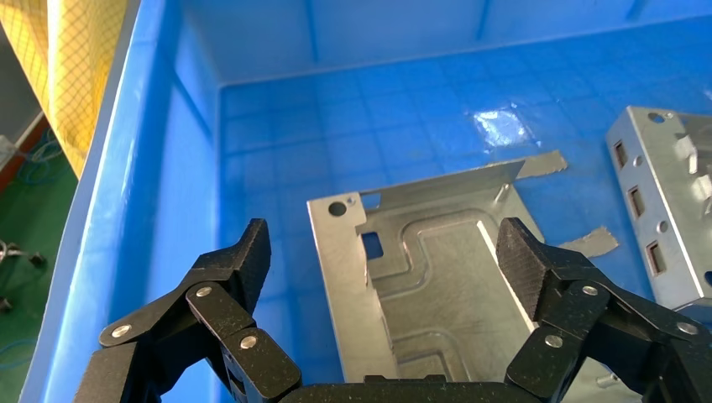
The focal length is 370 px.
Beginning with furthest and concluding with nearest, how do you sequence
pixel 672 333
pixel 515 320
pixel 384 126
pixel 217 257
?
1. pixel 384 126
2. pixel 515 320
3. pixel 217 257
4. pixel 672 333

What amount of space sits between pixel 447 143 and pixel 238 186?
134 mm

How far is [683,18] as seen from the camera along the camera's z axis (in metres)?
0.29

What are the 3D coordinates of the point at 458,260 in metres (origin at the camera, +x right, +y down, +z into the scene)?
(0.054, 0.029, 0.193)

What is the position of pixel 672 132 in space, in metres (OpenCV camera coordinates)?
(0.174, -0.041, 0.199)

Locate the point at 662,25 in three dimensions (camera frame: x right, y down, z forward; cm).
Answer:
(24.4, -14.4, 29.0)

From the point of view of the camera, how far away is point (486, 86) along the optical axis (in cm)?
26.1

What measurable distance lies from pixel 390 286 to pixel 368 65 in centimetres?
17.2

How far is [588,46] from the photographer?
0.920ft

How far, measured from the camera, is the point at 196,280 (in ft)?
0.38

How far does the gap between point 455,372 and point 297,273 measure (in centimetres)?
9.1

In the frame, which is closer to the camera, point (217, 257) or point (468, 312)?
point (217, 257)

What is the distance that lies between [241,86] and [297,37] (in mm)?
56

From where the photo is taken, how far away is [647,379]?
3.82 inches

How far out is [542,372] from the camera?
7.6 cm

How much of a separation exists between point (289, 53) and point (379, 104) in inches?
2.90

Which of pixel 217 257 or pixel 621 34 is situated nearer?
pixel 217 257

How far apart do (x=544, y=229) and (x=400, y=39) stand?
163mm

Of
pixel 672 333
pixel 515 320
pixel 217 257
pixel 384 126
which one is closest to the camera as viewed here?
pixel 672 333

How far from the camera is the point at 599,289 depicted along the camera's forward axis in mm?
106

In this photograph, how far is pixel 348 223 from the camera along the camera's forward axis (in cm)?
18.7

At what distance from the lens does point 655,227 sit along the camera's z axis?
18.2 cm

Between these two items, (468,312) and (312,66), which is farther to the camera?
(312,66)
